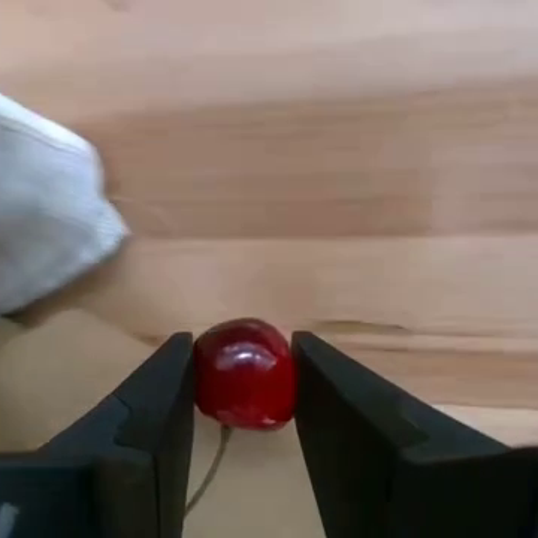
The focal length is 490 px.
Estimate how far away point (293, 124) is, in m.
0.114
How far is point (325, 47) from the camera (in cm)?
11.0
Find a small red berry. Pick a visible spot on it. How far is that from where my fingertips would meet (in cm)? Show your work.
Where the fingertips would meet: pixel (249, 351), depth: about 10.9 cm
Small red berry: pixel (241, 371), depth: about 9.6 cm
Ahead = object depth - fingertip depth = 9.6 - 10.9 = -1.3 cm
Right of the fingertips: about -0.3 cm
Down from the fingertips: about 0.2 cm
Straight-line distance = sqrt(ahead^2 + right^2 + down^2) = sqrt((-1.3)^2 + (-0.3)^2 + 0.2^2) = 1.3 cm
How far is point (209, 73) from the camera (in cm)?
11.5
